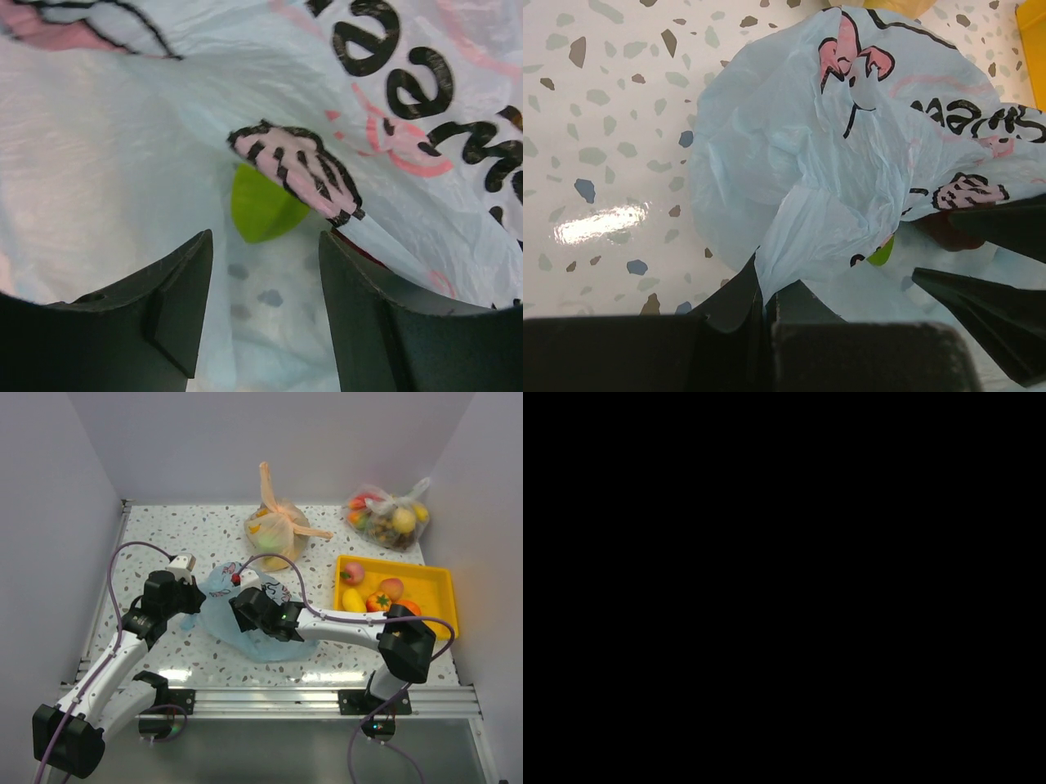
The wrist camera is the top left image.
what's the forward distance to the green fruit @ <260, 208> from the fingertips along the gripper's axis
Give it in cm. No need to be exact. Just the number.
5
